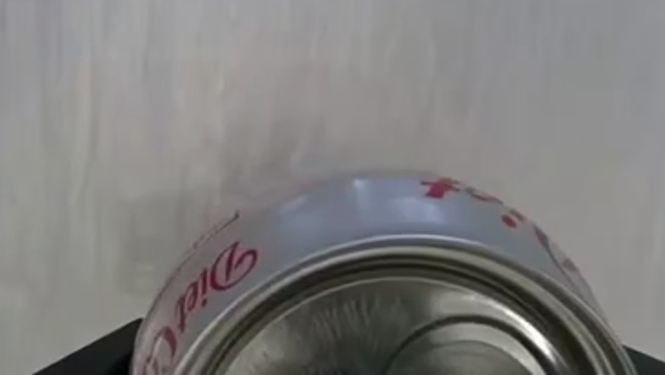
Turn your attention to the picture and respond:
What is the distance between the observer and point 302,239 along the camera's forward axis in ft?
0.241

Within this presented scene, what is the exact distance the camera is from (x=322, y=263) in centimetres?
7.0

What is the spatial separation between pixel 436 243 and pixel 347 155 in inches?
4.29

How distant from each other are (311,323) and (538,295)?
0.091 feet

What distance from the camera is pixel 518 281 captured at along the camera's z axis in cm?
7.3

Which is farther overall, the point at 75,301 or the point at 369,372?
the point at 75,301

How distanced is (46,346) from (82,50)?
0.090 m

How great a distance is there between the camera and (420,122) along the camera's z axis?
0.596ft

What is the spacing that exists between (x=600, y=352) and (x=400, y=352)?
2.4 centimetres

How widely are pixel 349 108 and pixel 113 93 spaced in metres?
0.069

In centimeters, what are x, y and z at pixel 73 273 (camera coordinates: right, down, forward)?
(-7.9, 2.6, 17.0)

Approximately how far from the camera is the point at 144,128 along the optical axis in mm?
171

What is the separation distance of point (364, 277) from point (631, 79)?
152mm

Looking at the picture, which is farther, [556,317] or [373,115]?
[373,115]

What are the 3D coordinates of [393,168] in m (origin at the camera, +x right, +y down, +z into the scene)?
(0.018, -0.005, 0.181)

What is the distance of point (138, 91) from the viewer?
0.171 m

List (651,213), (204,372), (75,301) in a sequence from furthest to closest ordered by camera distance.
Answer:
(651,213) → (75,301) → (204,372)

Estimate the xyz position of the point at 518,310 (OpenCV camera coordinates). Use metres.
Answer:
(0.023, 0.015, 0.074)

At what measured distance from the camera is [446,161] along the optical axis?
183 mm

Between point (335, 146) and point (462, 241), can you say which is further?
point (335, 146)

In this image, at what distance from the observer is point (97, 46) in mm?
168

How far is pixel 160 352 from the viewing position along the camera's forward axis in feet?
0.244

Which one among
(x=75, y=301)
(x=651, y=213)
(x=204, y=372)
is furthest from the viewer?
(x=651, y=213)
